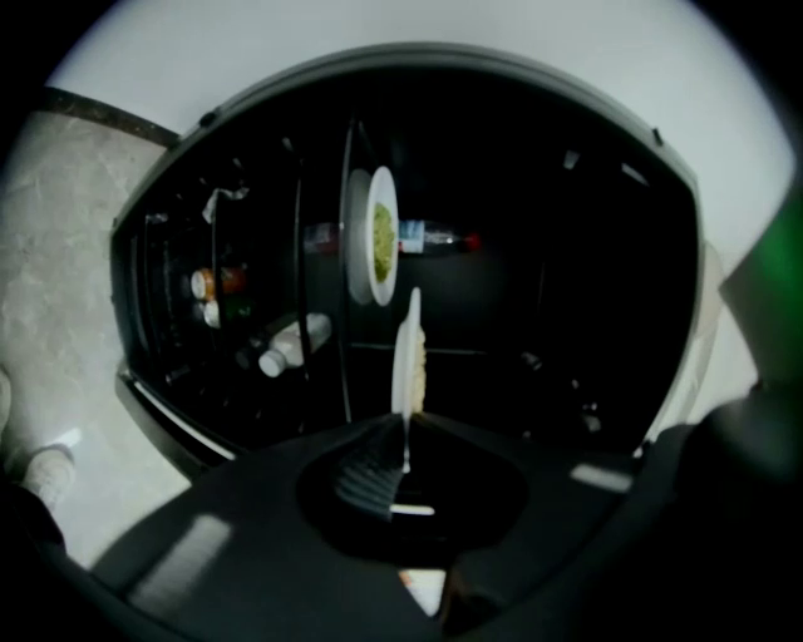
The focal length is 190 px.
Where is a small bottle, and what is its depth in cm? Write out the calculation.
Pixel: (419, 237)
Edge pixels: (439, 223), (439, 255)
Apparent size = 255 - 223 = 32 px
Real size ≈ 5.9 cm
Distance from the camera = focal length × real size / apparent size = 190 × 5.9 / 32 = 35.0 cm
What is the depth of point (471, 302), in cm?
39.4
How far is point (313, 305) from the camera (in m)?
0.399
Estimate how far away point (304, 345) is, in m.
0.192
